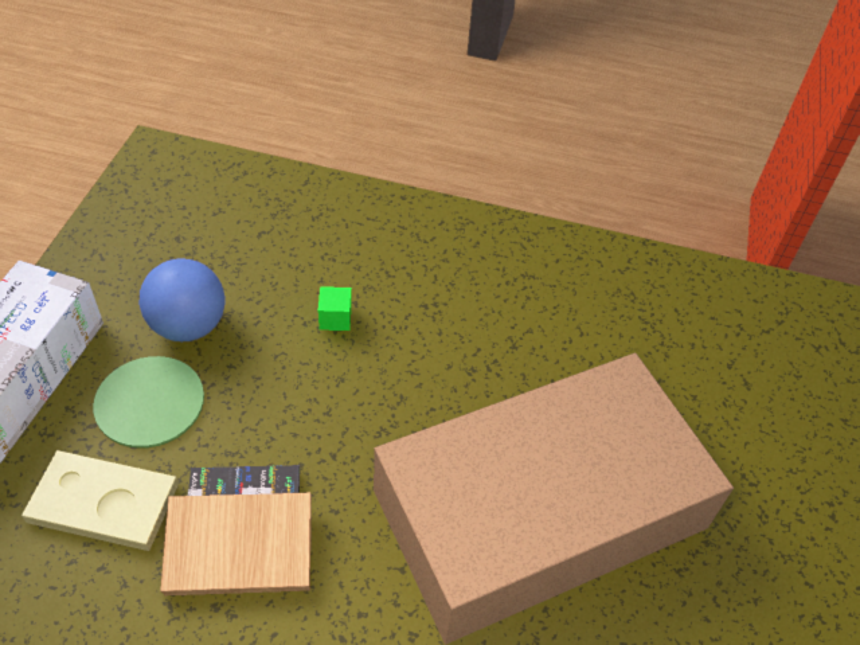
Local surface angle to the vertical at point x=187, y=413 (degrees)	89
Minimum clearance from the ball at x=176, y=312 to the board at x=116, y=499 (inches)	4.8
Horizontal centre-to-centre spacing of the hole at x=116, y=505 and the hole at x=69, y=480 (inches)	1.8
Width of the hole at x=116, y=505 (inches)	1.2
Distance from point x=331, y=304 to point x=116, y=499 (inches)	9.8
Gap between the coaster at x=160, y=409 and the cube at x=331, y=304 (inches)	4.7
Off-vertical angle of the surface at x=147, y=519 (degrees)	89
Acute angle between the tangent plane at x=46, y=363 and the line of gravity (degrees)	0
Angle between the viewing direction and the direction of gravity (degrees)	39
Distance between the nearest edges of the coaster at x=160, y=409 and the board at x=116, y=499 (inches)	0.9
